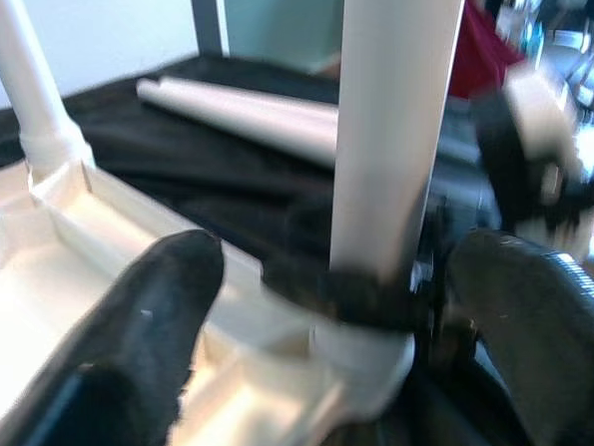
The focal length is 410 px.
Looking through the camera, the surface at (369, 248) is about 0.15m away.
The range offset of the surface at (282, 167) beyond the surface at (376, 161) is 0.26m.
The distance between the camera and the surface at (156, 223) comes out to 0.28m.
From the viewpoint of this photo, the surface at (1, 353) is 0.23m away.
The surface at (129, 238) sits 0.29m from the camera.
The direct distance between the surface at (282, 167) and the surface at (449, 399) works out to 0.26m.
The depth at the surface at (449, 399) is 0.21m.
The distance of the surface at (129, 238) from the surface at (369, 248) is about 0.20m.
